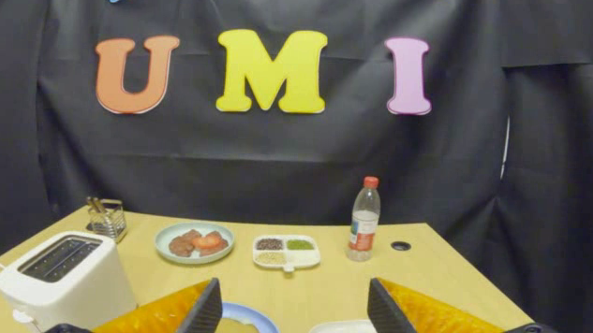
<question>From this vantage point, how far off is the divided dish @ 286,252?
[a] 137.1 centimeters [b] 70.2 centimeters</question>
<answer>b</answer>
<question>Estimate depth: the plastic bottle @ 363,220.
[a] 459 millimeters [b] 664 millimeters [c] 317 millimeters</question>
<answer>b</answer>
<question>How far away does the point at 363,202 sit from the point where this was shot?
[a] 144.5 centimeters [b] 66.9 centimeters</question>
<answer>b</answer>
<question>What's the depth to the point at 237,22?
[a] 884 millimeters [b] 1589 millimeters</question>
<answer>a</answer>
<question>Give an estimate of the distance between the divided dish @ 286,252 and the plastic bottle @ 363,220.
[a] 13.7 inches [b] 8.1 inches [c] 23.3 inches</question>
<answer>b</answer>
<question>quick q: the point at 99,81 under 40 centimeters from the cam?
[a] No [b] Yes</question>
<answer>a</answer>
